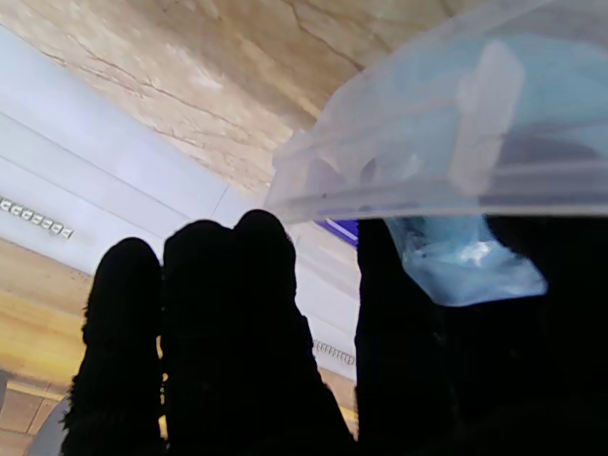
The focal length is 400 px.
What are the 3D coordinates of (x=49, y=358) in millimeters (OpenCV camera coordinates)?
(-192, 98, 293)

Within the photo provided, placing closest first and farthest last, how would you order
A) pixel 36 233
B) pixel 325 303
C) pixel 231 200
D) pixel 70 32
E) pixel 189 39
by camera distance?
pixel 189 39
pixel 70 32
pixel 36 233
pixel 231 200
pixel 325 303

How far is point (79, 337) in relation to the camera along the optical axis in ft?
1.005

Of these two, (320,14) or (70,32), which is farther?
(70,32)

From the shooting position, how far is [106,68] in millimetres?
229

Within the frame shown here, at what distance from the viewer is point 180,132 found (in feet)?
0.891

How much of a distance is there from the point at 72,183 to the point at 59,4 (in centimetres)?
14.3

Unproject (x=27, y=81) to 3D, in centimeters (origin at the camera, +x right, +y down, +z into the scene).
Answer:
(-19.0, -10.1, 26.4)

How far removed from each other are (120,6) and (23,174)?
6.69 inches

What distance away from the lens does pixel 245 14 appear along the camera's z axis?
0.149 meters

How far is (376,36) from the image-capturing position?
0.136 meters

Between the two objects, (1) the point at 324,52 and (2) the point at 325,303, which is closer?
(1) the point at 324,52

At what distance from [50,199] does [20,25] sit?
0.120m

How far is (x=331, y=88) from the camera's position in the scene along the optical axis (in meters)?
0.168

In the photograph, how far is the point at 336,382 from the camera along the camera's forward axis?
0.486m

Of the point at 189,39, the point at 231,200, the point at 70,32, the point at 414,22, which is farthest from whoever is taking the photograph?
the point at 231,200

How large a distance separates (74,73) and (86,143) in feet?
0.183

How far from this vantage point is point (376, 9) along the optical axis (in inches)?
4.97

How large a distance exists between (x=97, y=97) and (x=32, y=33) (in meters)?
0.056

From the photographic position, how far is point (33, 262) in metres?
0.287

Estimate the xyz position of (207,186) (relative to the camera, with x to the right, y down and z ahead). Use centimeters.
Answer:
(-8.4, -3.7, 34.4)

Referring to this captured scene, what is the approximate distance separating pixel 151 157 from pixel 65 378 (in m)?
0.183

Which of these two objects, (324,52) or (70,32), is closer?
(324,52)
